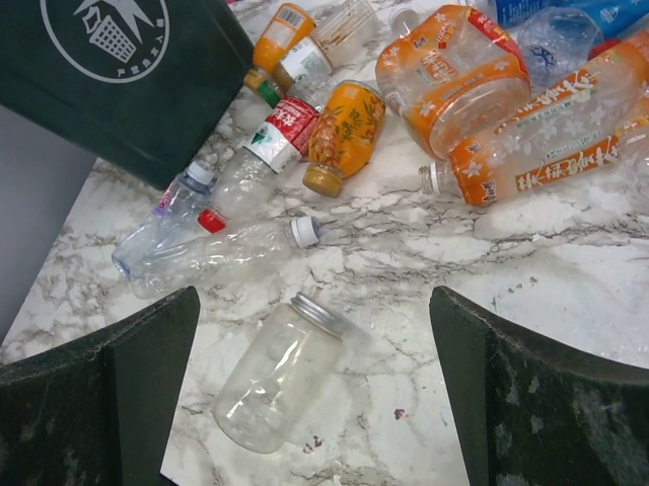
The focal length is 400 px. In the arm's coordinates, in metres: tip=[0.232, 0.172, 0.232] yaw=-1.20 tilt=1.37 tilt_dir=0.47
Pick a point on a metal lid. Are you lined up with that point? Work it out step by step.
Metal lid: pixel (322, 318)
Where the gripper would land if it went straight down: (440, 377)
Offset right in the image ~ -0.078 m
Offset up in the image ~ 0.046 m
Image right, in the arm's axes = (cos(yaw), sin(yaw)) = (cos(-1.20), sin(-1.20)) = (0.362, -0.932)
Image up, in the arm's axes = (-sin(yaw), cos(yaw)) = (0.932, 0.362)
Move = offset right * image right + offset up * image up = -0.078 * (0.362, -0.932) + 0.046 * (0.932, 0.362) = (0.015, 0.089) m
Target = tip + move = (0.232, 0.172) + (0.015, 0.089) = (0.247, 0.261) m
Distance to move = sqrt(0.015**2 + 0.089**2) = 0.090 m
Lined up (within 0.02 m)? 0.090 >= 0.02, so no
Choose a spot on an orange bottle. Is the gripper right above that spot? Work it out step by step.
Orange bottle: pixel (348, 129)
Where the gripper would land if it went straight down: (440, 377)
Offset right in the image ~ -0.047 m
Offset up in the image ~ 0.239 m
Image right, in the arm's axes = (cos(yaw), sin(yaw)) = (cos(-1.20), sin(-1.20)) = (0.362, -0.932)
Image up, in the arm's axes = (-sin(yaw), cos(yaw)) = (0.932, 0.362)
Move = offset right * image right + offset up * image up = -0.047 * (0.362, -0.932) + 0.239 * (0.932, 0.362) = (0.206, 0.130) m
Target = tip + move = (0.232, 0.172) + (0.206, 0.130) = (0.438, 0.302) m
Distance to move = sqrt(0.206**2 + 0.130**2) = 0.244 m
Lined up (within 0.02 m)? 0.244 >= 0.02, so no
